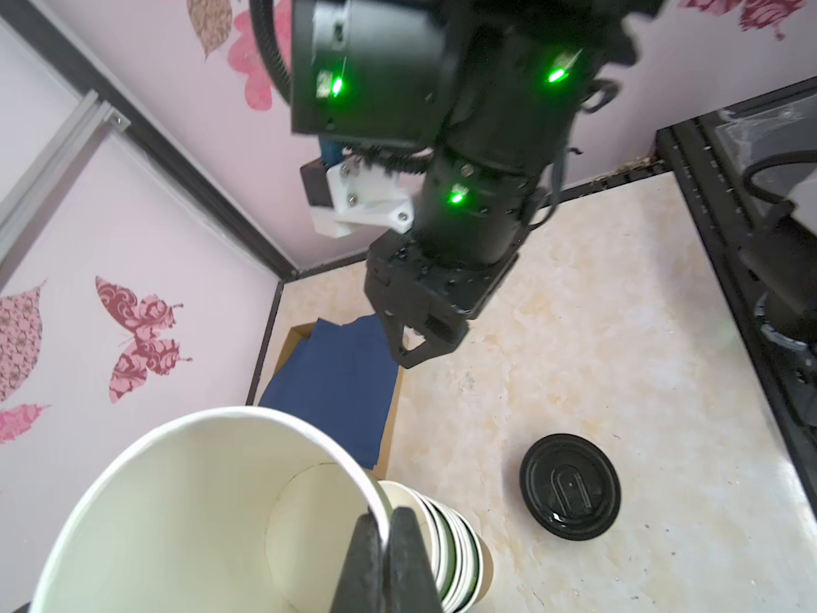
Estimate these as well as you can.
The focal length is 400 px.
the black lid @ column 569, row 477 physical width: 88 mm
